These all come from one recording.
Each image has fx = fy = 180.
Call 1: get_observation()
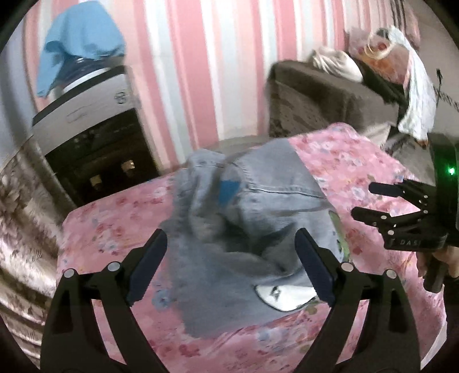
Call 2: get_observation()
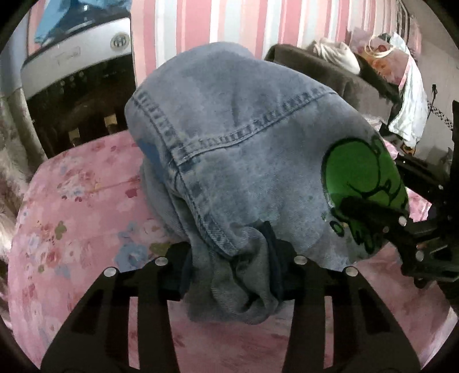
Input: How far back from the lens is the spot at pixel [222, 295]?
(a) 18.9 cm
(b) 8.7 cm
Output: b
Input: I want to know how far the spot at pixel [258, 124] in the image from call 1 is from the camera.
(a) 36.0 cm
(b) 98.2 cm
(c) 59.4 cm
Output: b
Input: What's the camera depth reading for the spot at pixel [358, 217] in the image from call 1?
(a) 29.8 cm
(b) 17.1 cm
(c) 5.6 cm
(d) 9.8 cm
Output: b
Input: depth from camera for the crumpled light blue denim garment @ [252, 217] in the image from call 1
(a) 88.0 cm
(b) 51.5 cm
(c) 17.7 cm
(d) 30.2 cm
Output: c
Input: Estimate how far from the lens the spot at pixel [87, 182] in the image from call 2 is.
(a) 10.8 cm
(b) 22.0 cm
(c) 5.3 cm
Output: b
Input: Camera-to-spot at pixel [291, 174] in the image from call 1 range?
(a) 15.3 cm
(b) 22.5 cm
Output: b
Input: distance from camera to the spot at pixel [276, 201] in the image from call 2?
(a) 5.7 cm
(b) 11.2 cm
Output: b
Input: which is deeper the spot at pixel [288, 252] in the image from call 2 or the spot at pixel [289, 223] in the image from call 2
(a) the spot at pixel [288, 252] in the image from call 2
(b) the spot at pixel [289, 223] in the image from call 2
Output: b
